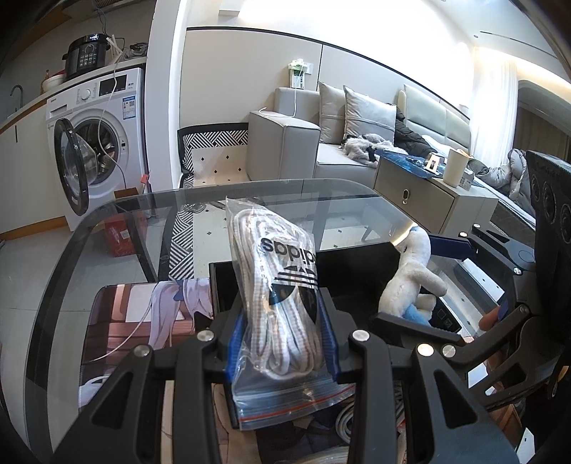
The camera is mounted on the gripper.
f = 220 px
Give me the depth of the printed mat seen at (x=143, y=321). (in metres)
It's roughly 0.179 metres from the lens.
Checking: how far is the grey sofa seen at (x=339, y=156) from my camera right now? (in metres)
Roughly 1.165 metres.
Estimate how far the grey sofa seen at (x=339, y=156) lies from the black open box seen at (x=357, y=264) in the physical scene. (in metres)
Just about 1.103 metres.
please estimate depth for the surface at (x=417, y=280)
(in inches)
I'd estimate 4.5 inches.
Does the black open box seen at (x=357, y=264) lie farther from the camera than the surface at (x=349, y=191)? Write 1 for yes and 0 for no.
0
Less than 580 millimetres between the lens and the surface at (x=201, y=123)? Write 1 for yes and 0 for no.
0
